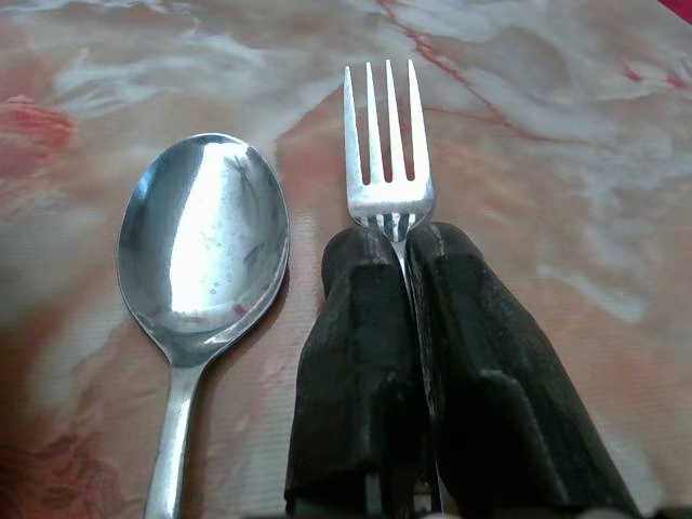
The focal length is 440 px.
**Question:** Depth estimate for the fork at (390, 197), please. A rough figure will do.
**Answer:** 13 centimeters.

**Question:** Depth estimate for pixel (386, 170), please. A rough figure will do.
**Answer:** 15 centimeters.

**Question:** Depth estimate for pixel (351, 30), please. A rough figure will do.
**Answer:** 21 centimeters.

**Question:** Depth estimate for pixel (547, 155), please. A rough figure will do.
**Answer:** 16 centimeters.

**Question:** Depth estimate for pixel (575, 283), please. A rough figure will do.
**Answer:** 12 centimeters.

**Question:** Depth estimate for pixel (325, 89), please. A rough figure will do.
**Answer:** 17 centimeters.

